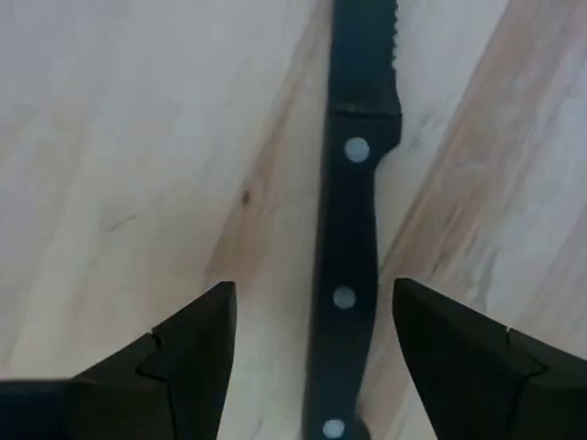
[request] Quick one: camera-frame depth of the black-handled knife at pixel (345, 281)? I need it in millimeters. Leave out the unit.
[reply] 120
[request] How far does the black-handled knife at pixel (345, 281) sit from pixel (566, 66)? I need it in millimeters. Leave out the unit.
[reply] 87
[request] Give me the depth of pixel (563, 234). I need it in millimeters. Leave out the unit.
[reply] 122
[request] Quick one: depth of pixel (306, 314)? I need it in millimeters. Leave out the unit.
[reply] 126
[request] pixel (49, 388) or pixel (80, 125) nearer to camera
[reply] pixel (49, 388)
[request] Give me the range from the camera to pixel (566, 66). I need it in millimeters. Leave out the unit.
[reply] 114
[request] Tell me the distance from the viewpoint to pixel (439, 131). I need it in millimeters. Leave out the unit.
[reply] 116
